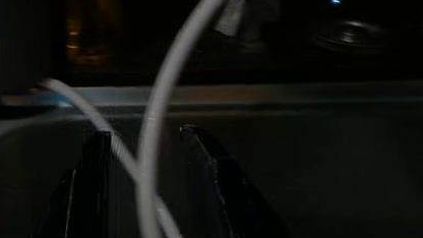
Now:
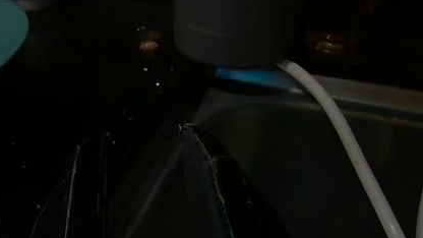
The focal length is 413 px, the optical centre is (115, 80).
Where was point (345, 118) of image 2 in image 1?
[107, 122]
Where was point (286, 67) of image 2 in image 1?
[48, 85]
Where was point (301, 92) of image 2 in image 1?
[69, 105]
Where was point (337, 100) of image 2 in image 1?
[100, 106]
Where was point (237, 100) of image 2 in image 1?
[9, 126]
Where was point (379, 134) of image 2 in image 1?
[138, 130]
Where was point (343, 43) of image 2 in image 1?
[98, 53]
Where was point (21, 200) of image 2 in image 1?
out of view
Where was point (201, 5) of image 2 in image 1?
out of view
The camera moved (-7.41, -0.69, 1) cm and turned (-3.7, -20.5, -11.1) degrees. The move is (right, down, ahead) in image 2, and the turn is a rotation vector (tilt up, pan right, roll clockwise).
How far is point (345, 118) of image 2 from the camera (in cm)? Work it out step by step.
Match in image 1: (107, 122)
Lens distortion: small
Corrected for the turn = (107, 122) rotated by (3.7, 20.5, 11.1) degrees = (253, 109)
Shift in x = 253 - 345 = -92 px
Pixels from centre = 253 - 115 = 138 px
Depth = (focal length * move right - pixels from centre * move ahead) / shift = (413 * (-7.41) - 138 * 1) / (-92) = (-3060.33 - 138) / (-92) = -3198.33 / (-92) = 34.8 cm
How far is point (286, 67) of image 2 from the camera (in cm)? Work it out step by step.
Match in image 1: (48, 85)
Lens distortion: small
Corrected for the turn = (48, 85) rotated by (3.7, 20.5, 11.1) degrees = (199, 60)
Shift in x = 199 - 286 = -87 px
Pixels from centre = 199 - 115 = 84 px
Depth = (focal length * move right - pixels from centre * move ahead) / shift = (413 * (-7.41) - 84 * 1) / (-87) = (-3060.33 - 84) / (-87) = -3144.33 / (-87) = 36.1 cm
